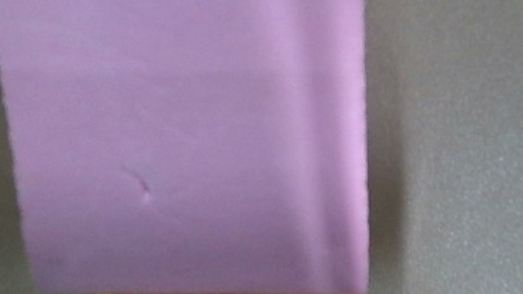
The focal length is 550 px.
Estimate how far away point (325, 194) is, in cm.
9.6
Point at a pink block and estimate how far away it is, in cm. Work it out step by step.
Location: (185, 93)
Opposite edges: (10, 132), (363, 123)
Apparent size = sqrt((363 - 10)**2 + (132 - 123)**2) = 353 px
Physical size ~ 6.2 cm
Distance from the camera = focal length * physical size / apparent size = 550 * 6.2 / 353 = 9.7 cm
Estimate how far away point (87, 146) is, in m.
0.097
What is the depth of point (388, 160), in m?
0.153
